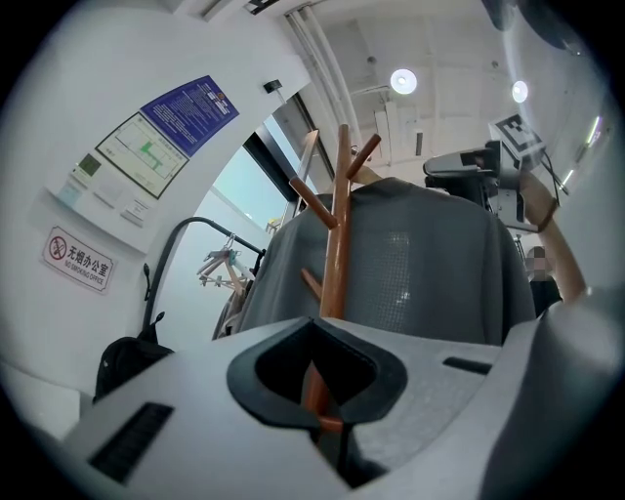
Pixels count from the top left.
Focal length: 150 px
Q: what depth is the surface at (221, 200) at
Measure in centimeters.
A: 93.8 cm
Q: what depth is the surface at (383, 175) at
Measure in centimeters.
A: 426.7 cm
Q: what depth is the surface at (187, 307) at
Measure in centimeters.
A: 63.9 cm
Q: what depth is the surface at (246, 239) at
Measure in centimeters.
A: 115.1 cm
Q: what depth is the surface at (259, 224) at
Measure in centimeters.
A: 131.9 cm
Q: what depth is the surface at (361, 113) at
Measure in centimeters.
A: 261.1 cm
